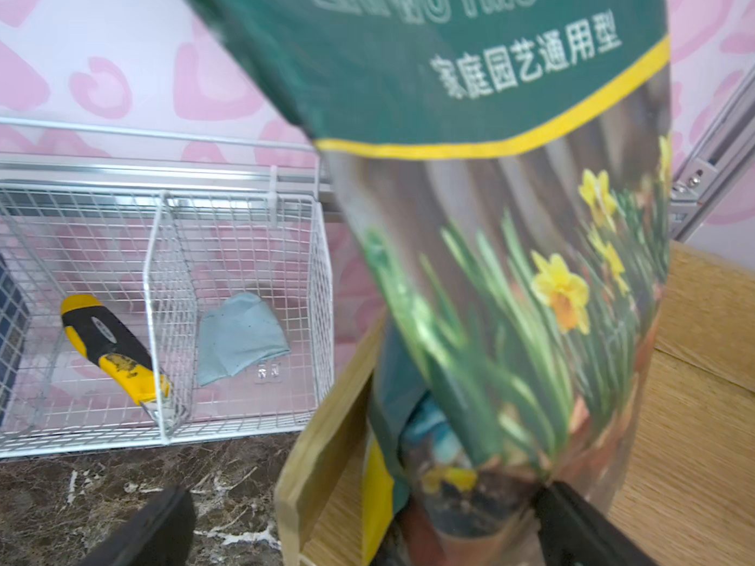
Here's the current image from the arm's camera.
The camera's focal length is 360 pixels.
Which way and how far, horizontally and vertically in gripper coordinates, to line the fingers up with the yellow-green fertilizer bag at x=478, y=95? right by 1.1 in / up by 3.5 in
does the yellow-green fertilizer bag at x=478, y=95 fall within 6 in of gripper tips yes
